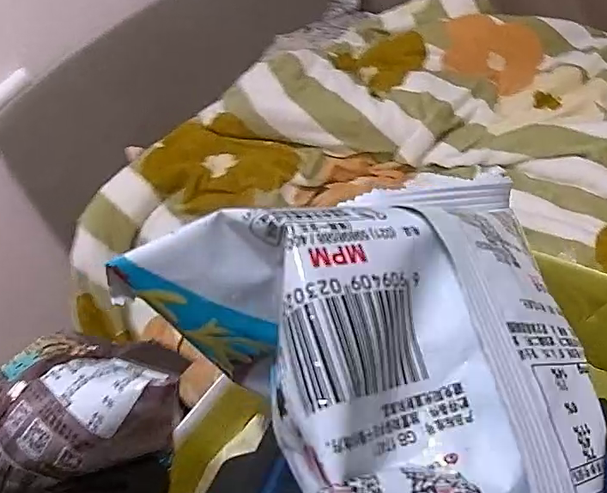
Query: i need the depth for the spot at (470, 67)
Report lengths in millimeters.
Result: About 1037 millimeters
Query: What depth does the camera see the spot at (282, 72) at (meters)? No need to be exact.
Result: About 1.02 meters
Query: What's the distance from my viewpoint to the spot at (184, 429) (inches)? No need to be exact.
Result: About 12 inches
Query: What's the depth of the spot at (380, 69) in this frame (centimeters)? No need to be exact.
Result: About 111 centimeters
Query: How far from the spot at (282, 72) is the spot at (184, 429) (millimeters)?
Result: About 841 millimeters
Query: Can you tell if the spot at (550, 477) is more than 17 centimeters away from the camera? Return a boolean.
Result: False
